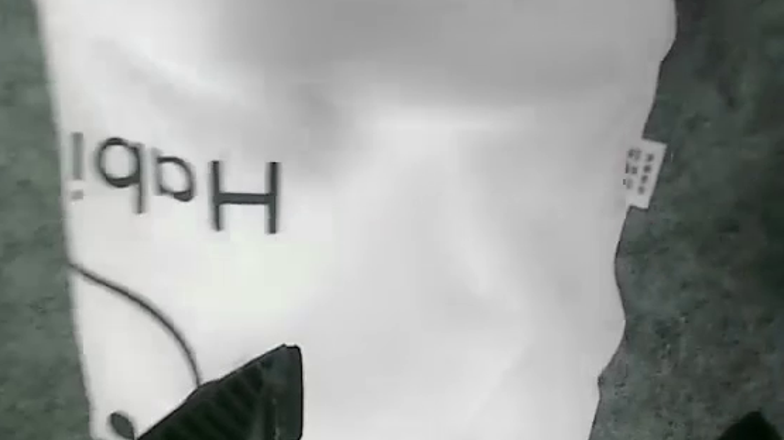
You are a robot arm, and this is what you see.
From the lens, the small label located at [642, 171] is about 17.3 cm away.
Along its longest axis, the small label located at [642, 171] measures 1.8 cm.
